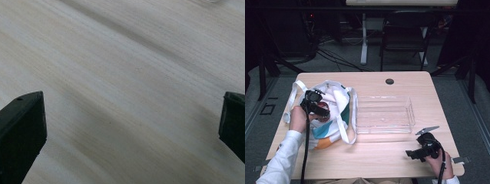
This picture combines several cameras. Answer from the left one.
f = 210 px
Question: What's the distance between the surface at (236, 81) and the surface at (148, 104)?
Answer: approximately 4.9 cm

Question: What's the z-distance of the surface at (148, 104) from the camera?
Answer: approximately 11.7 cm

Question: please estimate depth for the surface at (45, 35)
Answer: approximately 13.0 cm

Question: Work out how far the surface at (66, 88) is from the camera's viewpoint.
Answer: approximately 12.3 cm

Question: What's the camera's distance to the surface at (236, 81)?
Answer: approximately 11.5 cm

Question: Say how far the surface at (106, 162) is from the surface at (45, 35).
Answer: approximately 8.5 cm

Question: The surface at (206, 158) is how far from the surface at (66, 88)?
Answer: approximately 8.5 cm

